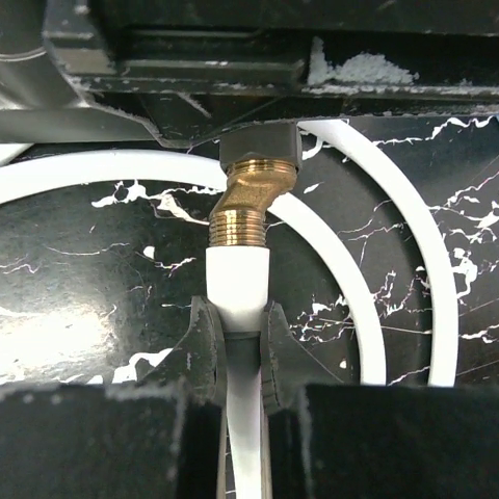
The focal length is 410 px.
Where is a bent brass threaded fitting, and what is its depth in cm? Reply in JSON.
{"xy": [255, 181], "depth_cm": 13.8}
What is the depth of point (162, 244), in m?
0.208
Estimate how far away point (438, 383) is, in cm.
24.2
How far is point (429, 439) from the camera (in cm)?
3.5
